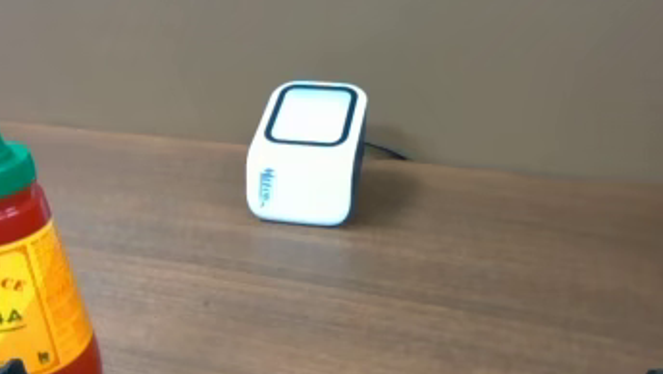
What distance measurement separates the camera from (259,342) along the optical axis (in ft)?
1.299

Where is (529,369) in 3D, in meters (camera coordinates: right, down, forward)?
(0.117, 0.108, 0.373)

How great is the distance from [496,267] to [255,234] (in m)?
0.194

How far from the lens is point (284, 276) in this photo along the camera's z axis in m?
0.463

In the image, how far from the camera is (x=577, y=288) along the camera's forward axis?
1.459ft

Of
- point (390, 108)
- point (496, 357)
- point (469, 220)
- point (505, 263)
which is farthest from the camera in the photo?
point (390, 108)

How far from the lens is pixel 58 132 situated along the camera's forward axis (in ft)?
2.393

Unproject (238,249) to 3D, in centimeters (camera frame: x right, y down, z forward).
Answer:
(-7.4, 4.9, 49.7)

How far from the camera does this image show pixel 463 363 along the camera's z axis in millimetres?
378

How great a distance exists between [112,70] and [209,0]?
15.0cm

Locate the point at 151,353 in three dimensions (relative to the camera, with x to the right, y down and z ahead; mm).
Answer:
(-111, 102, 387)

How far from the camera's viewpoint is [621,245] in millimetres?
495

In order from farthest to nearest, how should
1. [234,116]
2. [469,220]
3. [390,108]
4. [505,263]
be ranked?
[234,116] > [390,108] > [469,220] > [505,263]

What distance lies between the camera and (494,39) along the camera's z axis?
57.1cm

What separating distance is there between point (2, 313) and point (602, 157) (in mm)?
516

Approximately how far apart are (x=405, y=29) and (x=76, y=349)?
0.410m

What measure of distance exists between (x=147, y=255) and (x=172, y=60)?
0.264 metres

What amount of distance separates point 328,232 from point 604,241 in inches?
8.74

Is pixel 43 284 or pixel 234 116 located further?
pixel 234 116

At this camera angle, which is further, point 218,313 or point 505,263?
point 505,263

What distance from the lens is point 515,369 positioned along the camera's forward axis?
373mm

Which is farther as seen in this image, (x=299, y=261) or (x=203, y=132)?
(x=203, y=132)

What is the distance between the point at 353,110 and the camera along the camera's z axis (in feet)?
1.804
